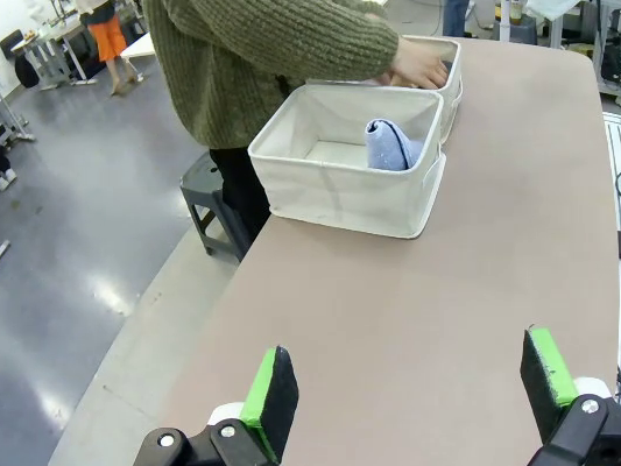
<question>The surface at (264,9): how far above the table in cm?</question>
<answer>34.4</answer>
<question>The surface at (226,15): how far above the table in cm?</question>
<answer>34.8</answer>
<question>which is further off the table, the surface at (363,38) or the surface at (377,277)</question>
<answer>surface at (363,38)</answer>
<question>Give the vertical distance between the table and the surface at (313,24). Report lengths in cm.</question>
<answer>30.6</answer>
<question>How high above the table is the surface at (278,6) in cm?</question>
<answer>34.3</answer>
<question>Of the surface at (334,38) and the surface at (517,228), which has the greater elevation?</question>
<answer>surface at (334,38)</answer>
